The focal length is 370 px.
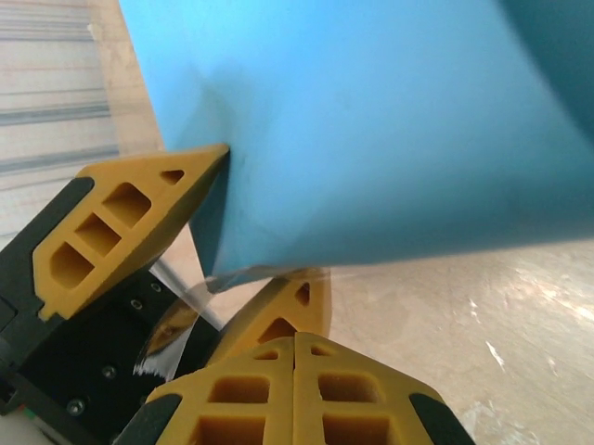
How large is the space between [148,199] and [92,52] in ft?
1.984

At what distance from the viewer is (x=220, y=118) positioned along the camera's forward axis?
107 mm

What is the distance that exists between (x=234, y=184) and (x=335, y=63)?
4.8 cm

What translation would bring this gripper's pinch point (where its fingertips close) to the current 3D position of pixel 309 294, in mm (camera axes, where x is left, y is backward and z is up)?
(-4, -16, 12)

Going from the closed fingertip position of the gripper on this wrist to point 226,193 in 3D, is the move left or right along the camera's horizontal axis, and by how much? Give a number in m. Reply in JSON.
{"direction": "left", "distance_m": 0.022}

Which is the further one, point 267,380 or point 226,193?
point 226,193

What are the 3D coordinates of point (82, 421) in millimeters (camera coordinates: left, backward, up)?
(61, -105, -58)

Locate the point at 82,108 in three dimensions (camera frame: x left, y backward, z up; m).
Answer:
(0.348, -0.593, 0.182)

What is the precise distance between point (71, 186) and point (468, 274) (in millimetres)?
134

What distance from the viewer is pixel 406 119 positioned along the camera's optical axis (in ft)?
0.222

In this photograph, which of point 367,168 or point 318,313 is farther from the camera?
point 318,313

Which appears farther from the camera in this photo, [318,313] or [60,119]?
[60,119]

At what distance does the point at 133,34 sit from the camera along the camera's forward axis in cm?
15.0

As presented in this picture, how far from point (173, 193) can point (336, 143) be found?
0.050 meters

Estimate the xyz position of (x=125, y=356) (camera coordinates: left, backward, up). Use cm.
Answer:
(5.9, -12.7, -4.8)

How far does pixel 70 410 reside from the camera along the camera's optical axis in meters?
0.104

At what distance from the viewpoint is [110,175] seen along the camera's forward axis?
0.101 m

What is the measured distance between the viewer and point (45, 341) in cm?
10.1

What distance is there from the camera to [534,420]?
0.128 m

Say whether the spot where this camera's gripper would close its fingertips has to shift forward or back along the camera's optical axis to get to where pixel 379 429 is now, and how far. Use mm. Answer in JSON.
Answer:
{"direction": "back", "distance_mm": 34}

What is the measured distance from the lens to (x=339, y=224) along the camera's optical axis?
8.5 cm

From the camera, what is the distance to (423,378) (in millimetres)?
168

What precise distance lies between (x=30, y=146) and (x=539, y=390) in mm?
690

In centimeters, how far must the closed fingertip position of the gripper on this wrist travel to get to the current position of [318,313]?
1.7

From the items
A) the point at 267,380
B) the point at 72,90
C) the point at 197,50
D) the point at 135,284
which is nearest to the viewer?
the point at 267,380

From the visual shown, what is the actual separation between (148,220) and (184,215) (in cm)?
1.6

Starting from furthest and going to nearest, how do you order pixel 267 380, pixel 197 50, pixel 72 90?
pixel 72 90
pixel 197 50
pixel 267 380
